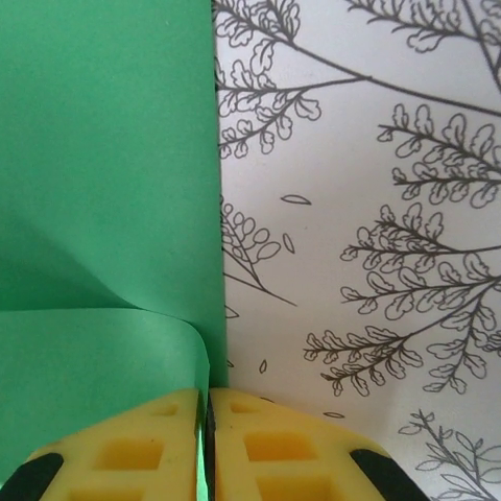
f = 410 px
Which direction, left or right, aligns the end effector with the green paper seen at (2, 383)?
left
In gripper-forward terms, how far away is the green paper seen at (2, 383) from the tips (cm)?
1.2 centimetres
